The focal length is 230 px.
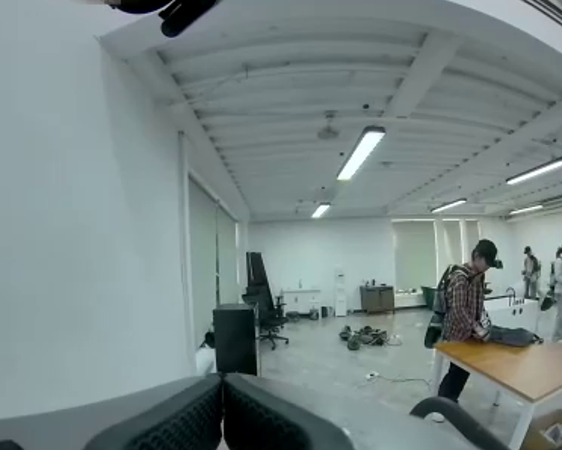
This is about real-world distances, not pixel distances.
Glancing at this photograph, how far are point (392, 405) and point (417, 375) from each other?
781 millimetres

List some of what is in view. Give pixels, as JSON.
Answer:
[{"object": "table", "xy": [535, 363]}]

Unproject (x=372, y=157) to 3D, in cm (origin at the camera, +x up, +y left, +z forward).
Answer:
(93.0, -126.7, 317.6)

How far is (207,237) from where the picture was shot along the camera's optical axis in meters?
3.01

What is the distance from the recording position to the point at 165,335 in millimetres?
1249

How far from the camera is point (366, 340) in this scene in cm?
350.3

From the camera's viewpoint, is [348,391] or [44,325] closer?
[44,325]

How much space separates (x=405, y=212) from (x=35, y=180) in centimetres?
612.0

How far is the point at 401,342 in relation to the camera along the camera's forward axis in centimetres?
345.3

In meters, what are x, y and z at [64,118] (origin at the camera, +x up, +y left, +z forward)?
(0.465, 0.799, 0.610)

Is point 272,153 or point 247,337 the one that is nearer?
point 247,337

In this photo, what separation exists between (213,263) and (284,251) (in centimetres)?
229.3

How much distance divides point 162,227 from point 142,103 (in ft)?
2.77

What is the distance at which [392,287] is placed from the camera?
5381 mm

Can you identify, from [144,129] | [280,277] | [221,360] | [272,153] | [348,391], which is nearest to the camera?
[144,129]

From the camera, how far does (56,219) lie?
56.2 cm

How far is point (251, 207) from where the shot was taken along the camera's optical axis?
4.88 meters

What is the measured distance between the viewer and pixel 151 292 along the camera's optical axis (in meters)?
1.17
